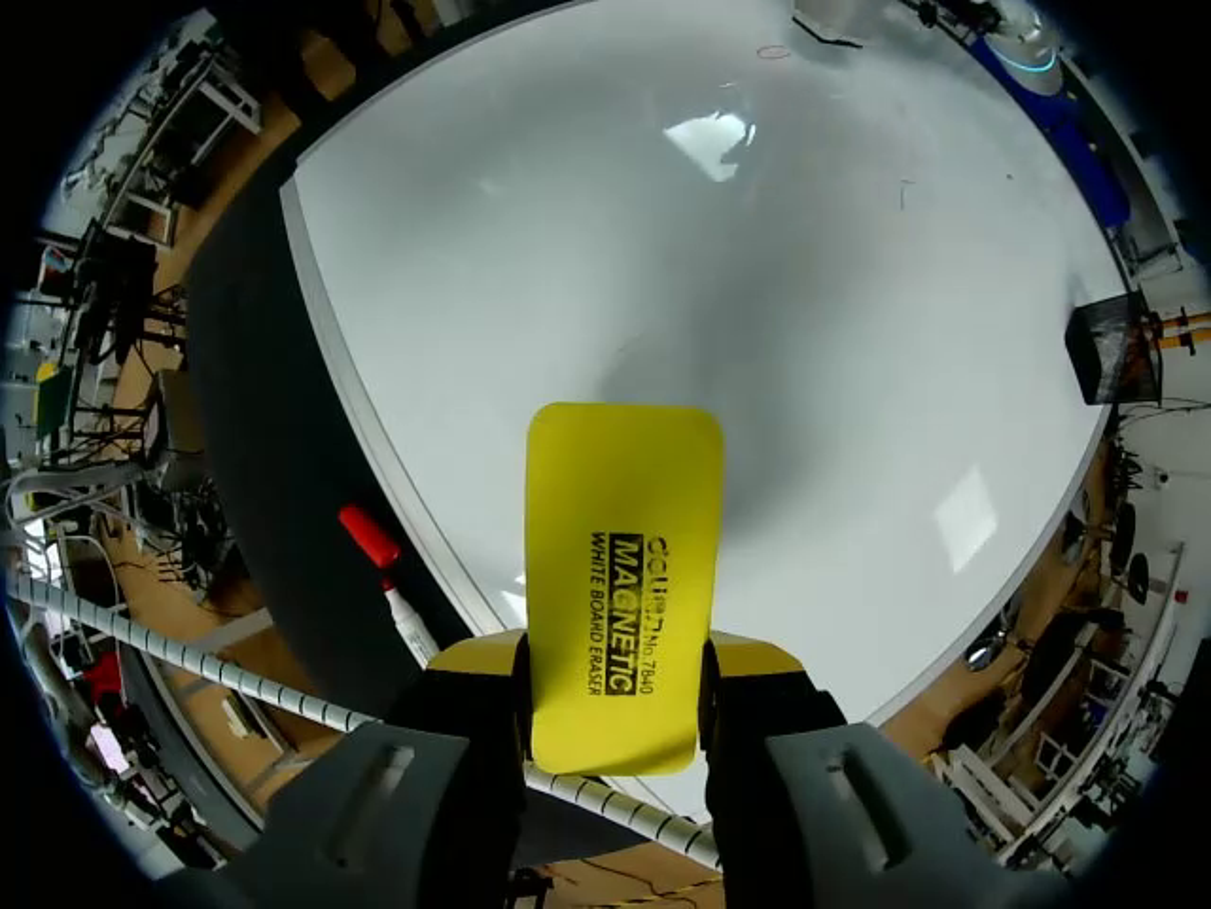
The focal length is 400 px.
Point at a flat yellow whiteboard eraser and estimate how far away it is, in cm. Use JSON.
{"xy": [623, 570], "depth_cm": 8.9}
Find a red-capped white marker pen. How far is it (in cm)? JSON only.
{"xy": [413, 629], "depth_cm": 17.9}
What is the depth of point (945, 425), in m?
0.166
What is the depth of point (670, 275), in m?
0.170
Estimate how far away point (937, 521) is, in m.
0.168
